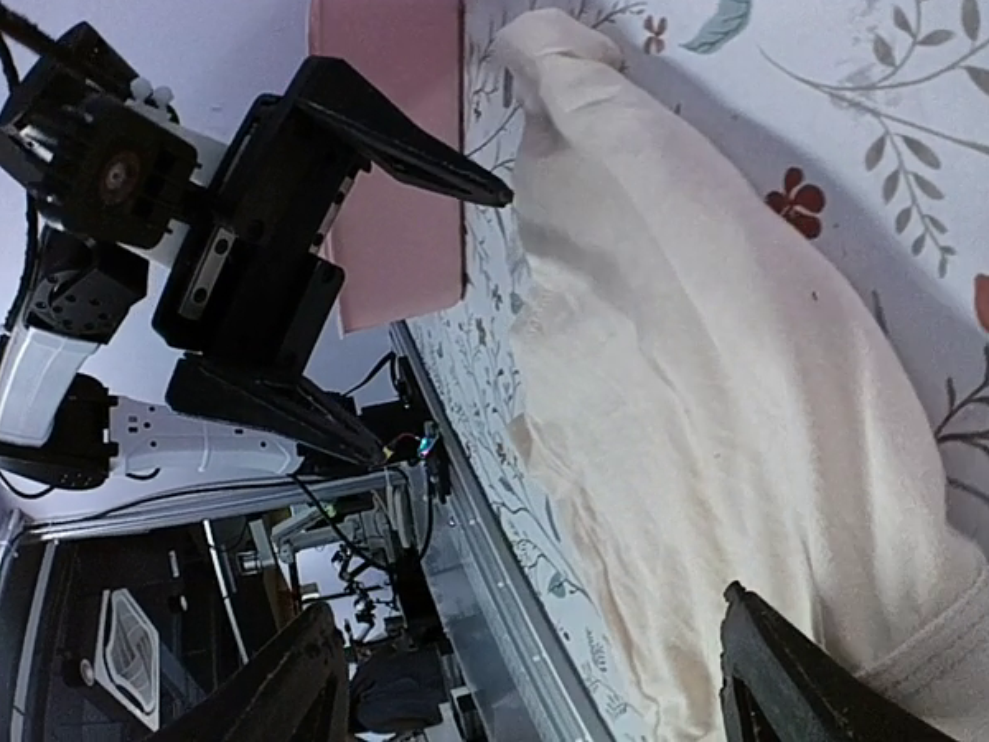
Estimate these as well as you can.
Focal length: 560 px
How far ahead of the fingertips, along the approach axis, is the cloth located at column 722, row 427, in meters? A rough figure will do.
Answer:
The cloth located at column 722, row 427 is 0.05 meters ahead.
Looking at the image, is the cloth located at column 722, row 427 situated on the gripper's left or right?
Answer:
The cloth located at column 722, row 427? right.
